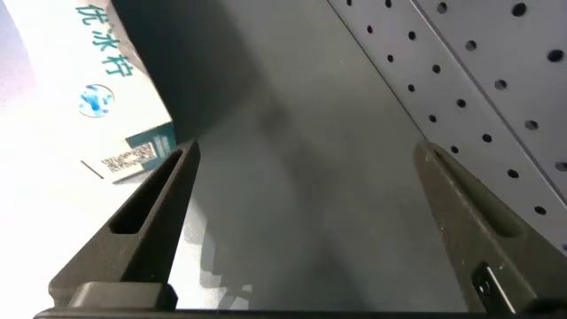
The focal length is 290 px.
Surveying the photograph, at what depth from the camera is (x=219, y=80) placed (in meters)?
0.193

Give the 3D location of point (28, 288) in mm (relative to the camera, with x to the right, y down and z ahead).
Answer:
(-125, 64, 146)

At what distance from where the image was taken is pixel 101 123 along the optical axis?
12.7 cm

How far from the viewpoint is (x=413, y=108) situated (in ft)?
0.648

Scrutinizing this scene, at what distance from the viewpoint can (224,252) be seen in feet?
0.549

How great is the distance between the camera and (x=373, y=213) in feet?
0.615

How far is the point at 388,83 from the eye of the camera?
207 millimetres

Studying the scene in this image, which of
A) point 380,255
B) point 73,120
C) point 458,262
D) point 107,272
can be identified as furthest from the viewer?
point 380,255

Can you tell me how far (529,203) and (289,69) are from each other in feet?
0.522

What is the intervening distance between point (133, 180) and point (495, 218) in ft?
0.559

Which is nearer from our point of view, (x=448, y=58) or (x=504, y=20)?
(x=504, y=20)

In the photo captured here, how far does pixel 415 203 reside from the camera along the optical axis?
19.2cm

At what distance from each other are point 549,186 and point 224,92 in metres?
0.184

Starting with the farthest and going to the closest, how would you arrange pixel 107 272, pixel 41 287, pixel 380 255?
pixel 380 255 > pixel 41 287 > pixel 107 272

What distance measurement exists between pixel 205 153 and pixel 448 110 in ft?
0.490

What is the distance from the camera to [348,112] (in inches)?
7.93

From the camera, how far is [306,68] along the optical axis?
0.674 ft

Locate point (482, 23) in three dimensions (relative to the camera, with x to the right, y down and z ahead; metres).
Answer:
(0.094, -0.064, 0.136)

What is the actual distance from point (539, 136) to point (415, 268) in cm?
9.8

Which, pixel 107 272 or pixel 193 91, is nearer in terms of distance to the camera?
pixel 107 272

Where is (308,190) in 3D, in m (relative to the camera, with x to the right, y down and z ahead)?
(0.017, 0.019, 0.185)

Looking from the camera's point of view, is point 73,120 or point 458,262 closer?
point 458,262
